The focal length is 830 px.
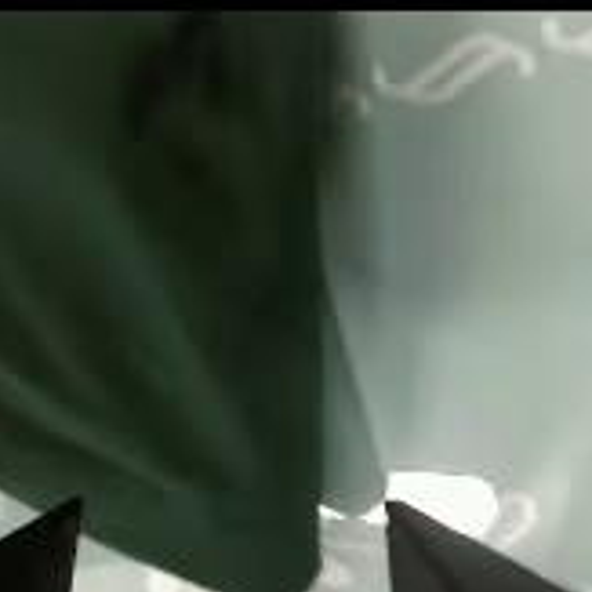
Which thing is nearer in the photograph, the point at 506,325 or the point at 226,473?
the point at 506,325

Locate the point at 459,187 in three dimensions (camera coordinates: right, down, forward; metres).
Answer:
(0.032, -0.022, 0.173)

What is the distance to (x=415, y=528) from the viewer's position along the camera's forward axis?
0.575ft

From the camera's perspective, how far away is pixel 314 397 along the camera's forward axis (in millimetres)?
215

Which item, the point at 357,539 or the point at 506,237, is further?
the point at 357,539

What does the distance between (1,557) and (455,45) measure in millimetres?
127

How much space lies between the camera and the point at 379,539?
22.6 centimetres

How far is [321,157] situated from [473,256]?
1.56 inches

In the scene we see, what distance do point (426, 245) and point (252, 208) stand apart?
4.1 centimetres

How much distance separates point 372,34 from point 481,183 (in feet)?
0.119

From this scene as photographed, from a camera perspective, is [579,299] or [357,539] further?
[357,539]

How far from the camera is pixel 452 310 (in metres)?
0.185

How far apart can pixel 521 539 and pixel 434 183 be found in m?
0.087

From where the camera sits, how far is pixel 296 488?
23.2cm

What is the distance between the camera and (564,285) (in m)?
0.168

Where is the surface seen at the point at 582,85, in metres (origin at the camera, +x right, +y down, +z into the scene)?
(0.049, -0.036, 0.153)

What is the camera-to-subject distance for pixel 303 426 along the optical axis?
0.723 feet

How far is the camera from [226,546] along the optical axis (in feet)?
0.845

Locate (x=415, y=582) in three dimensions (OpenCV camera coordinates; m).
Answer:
(0.025, 0.060, 0.174)

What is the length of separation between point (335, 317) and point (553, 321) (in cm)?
5.2

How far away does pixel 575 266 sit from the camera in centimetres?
16.6
